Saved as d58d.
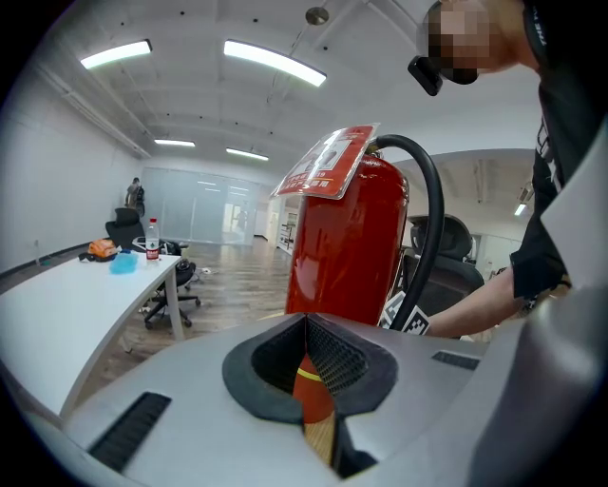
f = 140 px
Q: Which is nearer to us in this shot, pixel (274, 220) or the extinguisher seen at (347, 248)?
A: extinguisher seen at (347, 248)
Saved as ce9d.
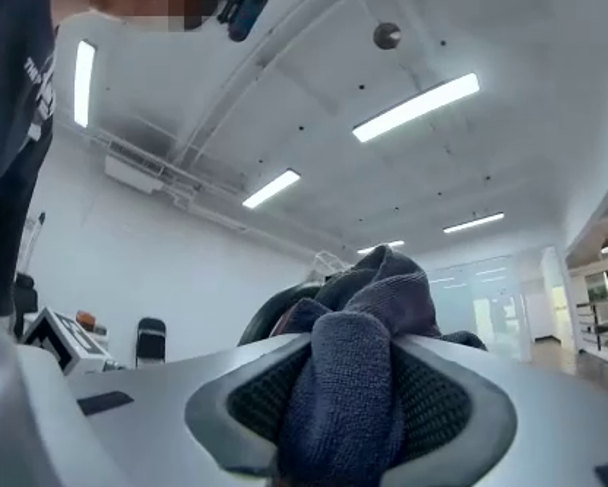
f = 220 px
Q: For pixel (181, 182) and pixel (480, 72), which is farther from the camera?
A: pixel (181, 182)
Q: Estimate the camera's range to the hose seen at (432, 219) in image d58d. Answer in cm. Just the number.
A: 10
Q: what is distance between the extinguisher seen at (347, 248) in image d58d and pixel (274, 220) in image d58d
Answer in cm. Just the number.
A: 562
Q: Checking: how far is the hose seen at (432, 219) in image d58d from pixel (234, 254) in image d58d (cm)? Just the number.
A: 424
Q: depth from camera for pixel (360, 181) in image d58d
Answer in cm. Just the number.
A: 12
